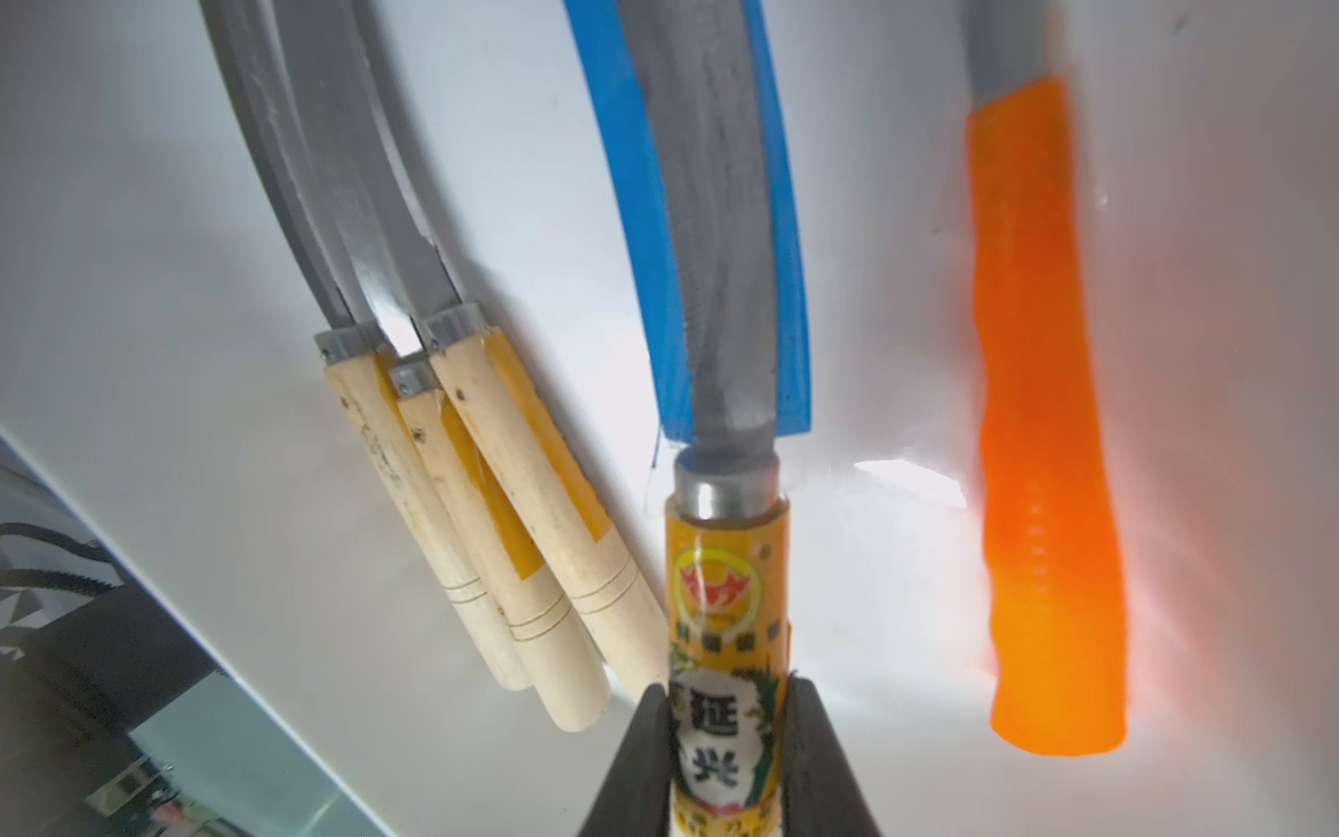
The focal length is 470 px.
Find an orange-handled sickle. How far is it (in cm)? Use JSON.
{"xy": [1053, 556], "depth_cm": 10.5}
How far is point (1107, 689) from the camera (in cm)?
11.5
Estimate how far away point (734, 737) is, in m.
0.072
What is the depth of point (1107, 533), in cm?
10.1
